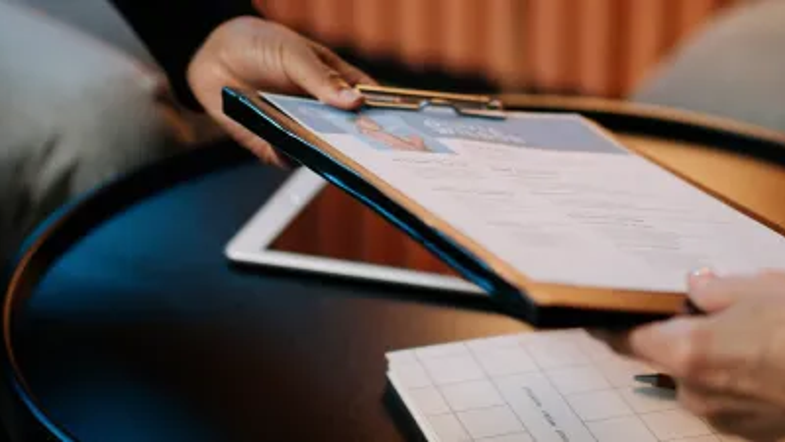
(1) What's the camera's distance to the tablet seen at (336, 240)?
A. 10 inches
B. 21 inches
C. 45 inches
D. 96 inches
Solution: C.
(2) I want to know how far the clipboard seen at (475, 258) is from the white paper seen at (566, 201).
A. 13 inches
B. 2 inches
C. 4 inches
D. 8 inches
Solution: C.
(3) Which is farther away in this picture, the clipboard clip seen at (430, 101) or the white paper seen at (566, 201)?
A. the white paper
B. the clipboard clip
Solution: B.
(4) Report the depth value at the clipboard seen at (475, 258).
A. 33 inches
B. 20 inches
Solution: A.
